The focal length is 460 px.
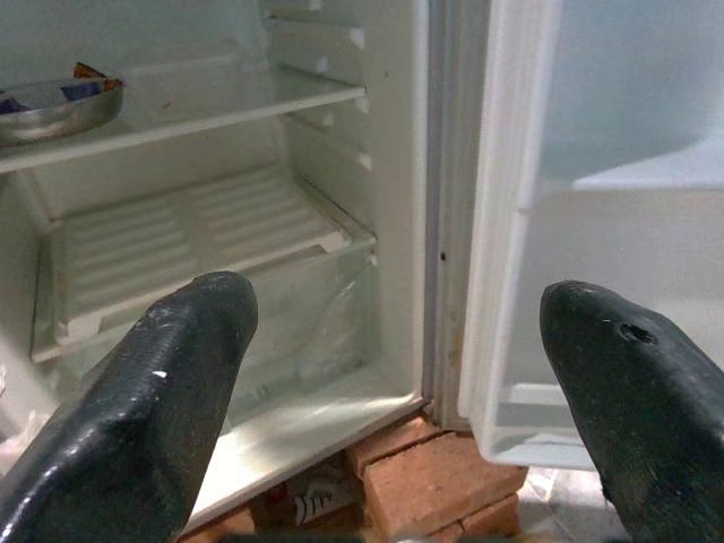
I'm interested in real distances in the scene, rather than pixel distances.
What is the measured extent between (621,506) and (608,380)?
0.065ft

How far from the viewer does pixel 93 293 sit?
494mm

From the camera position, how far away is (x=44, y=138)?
1.332ft

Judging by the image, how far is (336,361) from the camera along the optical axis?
0.686 meters

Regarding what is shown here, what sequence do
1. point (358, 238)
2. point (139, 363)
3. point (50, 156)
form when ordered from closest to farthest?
1. point (139, 363)
2. point (50, 156)
3. point (358, 238)

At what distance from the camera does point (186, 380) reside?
0.217 feet

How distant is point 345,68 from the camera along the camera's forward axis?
505 millimetres

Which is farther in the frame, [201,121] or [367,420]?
[367,420]

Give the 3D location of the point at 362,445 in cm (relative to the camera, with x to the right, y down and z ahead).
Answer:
(-0.6, 25.0, 66.8)

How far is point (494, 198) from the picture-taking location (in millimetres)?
373

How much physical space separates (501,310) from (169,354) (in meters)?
0.383

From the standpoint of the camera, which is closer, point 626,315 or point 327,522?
point 626,315

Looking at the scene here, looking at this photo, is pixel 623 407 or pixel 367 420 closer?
pixel 623 407

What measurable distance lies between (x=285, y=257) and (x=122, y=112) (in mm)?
222

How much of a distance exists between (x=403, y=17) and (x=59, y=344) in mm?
452

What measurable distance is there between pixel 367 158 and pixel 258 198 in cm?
19.2

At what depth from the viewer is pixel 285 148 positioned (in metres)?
0.738

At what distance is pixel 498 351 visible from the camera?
446mm

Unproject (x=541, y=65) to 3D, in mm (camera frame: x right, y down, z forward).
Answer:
(115, -138, 296)

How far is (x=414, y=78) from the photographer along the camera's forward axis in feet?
1.370

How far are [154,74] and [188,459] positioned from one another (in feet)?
1.470

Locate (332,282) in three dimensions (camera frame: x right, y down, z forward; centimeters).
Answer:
(-4.5, 1.0, 59.6)

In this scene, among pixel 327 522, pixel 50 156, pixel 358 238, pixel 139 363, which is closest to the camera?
pixel 139 363
